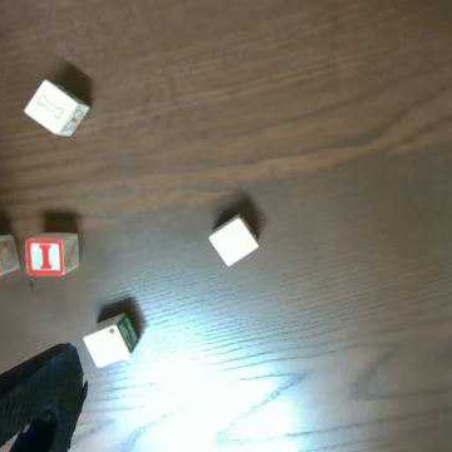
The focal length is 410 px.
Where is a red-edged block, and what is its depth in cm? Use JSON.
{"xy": [53, 249], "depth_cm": 32.6}
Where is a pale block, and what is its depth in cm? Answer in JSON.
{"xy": [234, 240], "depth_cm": 33.3}
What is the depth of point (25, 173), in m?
0.348
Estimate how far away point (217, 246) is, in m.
0.334
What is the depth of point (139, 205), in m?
0.356
